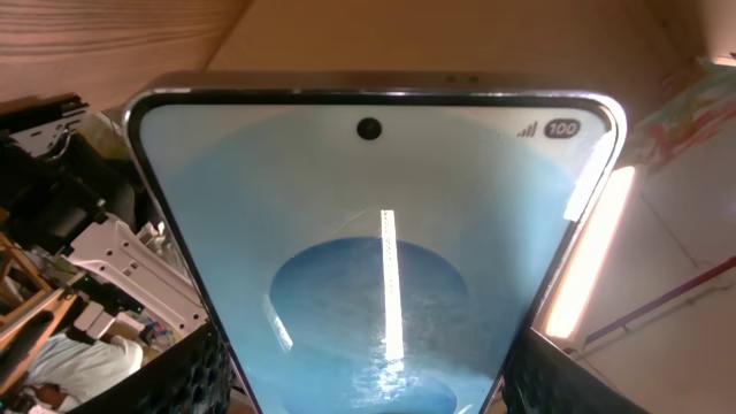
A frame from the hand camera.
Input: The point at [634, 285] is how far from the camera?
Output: 2.16 m
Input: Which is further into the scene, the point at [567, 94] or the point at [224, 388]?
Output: the point at [224, 388]
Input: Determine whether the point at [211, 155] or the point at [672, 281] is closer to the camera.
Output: the point at [211, 155]
